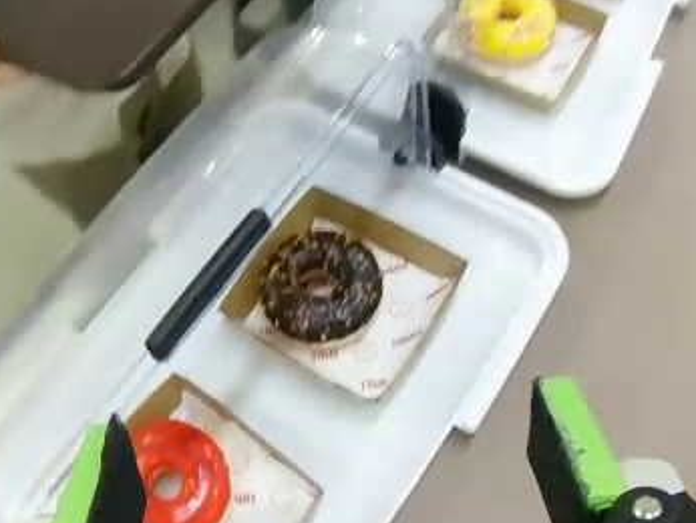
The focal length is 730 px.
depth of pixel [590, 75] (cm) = 64.5
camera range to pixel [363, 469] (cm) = 49.9
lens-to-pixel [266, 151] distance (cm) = 40.9
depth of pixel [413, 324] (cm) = 54.5
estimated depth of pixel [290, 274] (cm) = 54.0
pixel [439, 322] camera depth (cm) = 54.5
